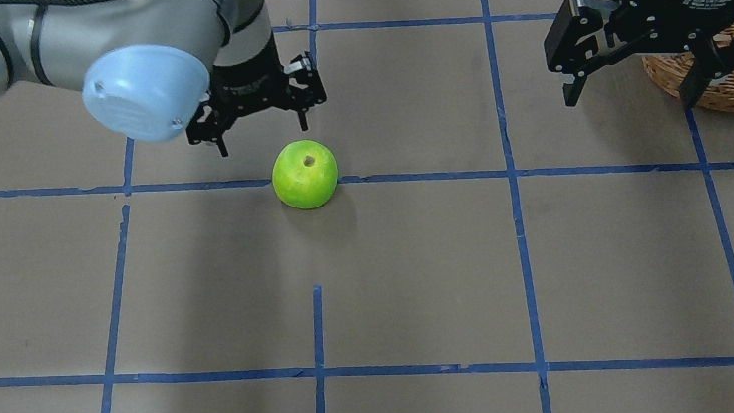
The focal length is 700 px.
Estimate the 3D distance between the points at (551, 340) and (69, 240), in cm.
58.8
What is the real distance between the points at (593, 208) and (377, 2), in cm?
40.8
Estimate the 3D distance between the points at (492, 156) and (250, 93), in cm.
37.5
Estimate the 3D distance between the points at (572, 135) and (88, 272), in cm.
63.3
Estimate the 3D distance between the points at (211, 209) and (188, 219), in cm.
3.1
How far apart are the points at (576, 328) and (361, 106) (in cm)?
38.0
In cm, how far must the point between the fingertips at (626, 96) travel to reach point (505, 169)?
30.7
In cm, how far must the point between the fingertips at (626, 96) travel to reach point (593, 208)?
30.8
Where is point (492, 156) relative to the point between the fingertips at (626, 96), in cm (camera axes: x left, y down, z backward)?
2.4, 3.3, -31.3
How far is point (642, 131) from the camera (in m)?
0.886
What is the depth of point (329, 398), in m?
0.773
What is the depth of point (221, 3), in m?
0.502
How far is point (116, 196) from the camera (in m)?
0.894
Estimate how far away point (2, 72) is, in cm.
47.3
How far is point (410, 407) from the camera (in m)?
0.766
